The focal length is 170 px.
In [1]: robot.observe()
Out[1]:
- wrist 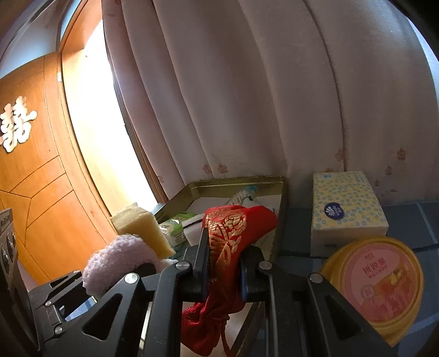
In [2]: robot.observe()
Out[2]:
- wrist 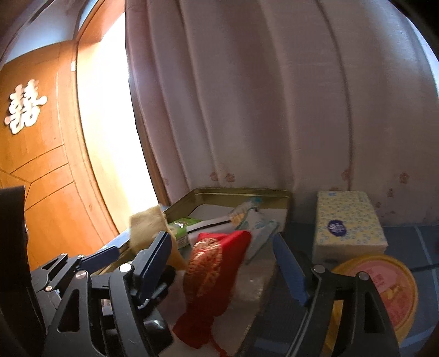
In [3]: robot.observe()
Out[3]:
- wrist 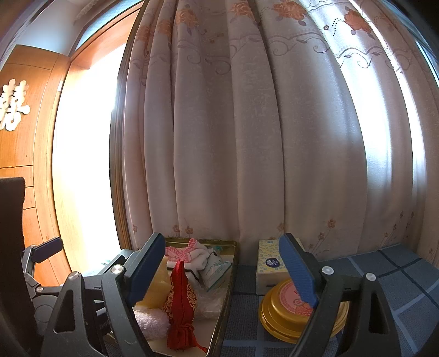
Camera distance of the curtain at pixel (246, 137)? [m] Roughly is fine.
0.28

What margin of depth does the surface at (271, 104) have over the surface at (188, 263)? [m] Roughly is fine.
0.05

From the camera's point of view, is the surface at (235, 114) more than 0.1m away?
Yes

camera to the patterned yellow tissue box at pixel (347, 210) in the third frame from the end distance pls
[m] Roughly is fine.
0.15

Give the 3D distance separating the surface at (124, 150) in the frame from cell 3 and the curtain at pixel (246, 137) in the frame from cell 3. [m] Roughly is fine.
0.24

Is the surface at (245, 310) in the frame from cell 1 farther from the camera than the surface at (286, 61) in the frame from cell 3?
No

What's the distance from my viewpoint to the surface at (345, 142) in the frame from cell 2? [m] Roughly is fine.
0.19

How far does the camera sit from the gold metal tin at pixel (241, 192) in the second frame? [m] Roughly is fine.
0.31

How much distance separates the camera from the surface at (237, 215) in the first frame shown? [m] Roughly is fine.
0.11

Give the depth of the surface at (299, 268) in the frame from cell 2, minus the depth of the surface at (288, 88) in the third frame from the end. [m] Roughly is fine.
-0.11

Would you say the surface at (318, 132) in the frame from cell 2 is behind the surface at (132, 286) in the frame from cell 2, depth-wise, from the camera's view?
Yes

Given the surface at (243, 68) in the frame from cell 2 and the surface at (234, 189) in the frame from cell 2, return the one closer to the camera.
surface at (243, 68) in the frame from cell 2

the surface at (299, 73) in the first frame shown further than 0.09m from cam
Yes

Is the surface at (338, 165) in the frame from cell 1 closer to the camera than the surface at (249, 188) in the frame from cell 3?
Yes

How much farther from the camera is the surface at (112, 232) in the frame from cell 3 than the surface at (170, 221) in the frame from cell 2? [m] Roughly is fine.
0.17

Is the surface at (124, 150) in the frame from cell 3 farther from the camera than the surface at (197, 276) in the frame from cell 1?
Yes

